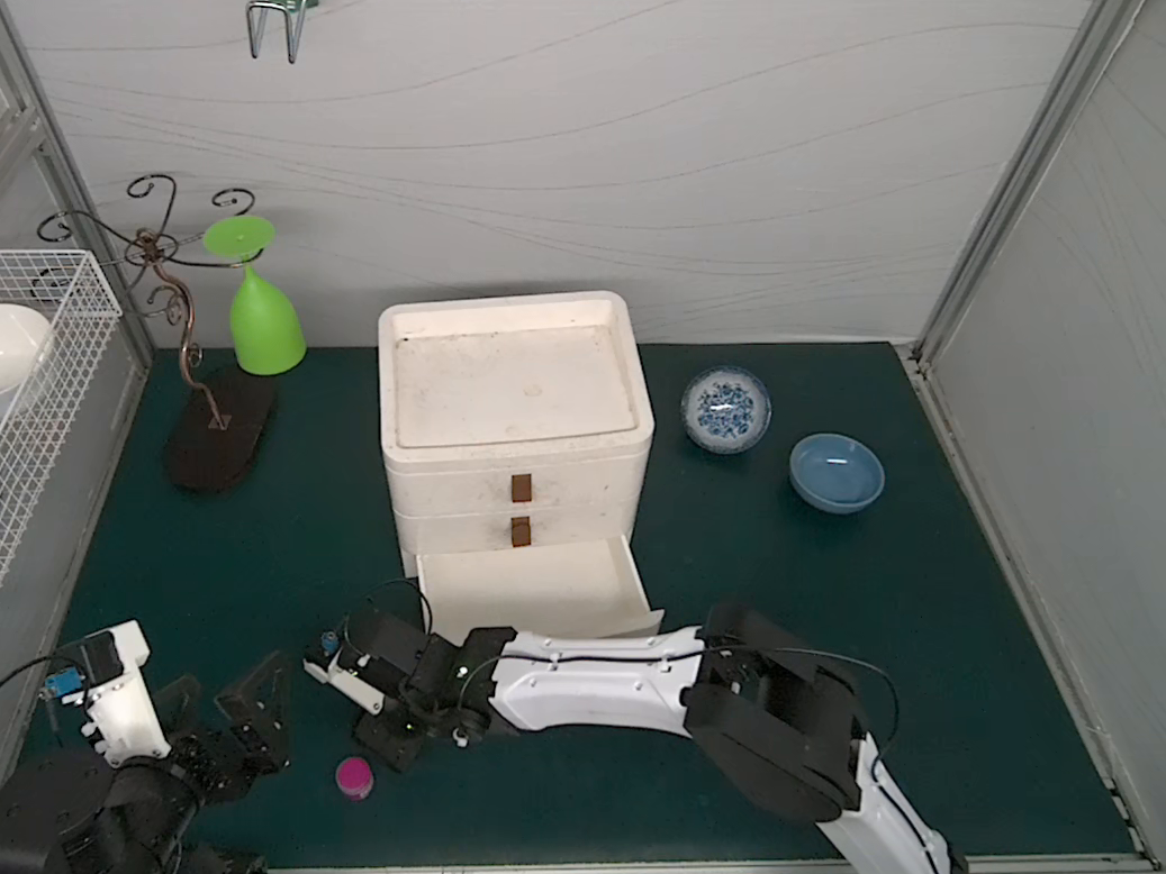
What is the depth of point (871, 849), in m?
0.573
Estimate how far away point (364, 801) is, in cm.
82.0
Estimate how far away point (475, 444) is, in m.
0.813
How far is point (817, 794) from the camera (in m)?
0.504
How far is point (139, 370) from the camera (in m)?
1.244
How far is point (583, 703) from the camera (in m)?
0.576
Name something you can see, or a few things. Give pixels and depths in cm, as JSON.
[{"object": "pink paint can", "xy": [354, 776], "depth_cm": 81.9}, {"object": "dark metal glass rack", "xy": [206, 449], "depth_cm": 110.1}, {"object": "green upturned wine glass", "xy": [265, 336], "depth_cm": 94.5}, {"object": "small blue patterned bowl", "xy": [728, 410], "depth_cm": 114.0}, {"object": "plain blue bowl", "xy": [840, 473], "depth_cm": 107.6}]
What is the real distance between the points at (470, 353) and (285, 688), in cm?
42.4
